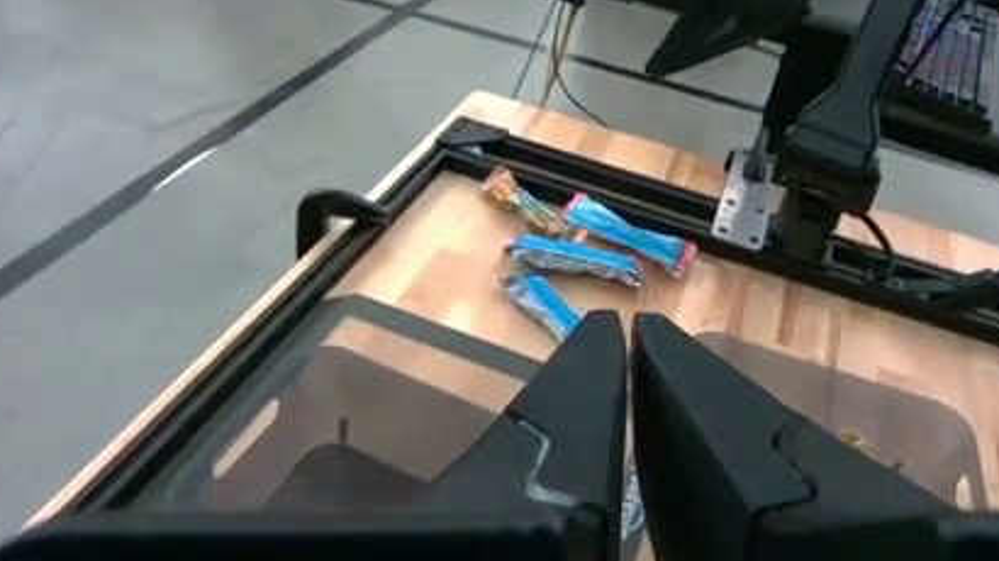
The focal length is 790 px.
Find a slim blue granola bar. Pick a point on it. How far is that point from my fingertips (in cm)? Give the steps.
Where the fingertips would meet: at (628, 345), depth ~ 11.0 cm
Slim blue granola bar: at (561, 257), depth ~ 69.6 cm
Ahead = object depth - fingertip depth = 69.6 - 11.0 = 58.6 cm
Right of the fingertips ~ -0.4 cm
Down from the fingertips ~ 2.5 cm
Total distance = sqrt(ahead**2 + right**2 + down**2) = sqrt(58.6**2 + (-0.4)**2 + 2.5**2) = 58.7 cm
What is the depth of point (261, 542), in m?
0.035
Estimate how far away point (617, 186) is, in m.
0.815
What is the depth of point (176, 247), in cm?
192.0
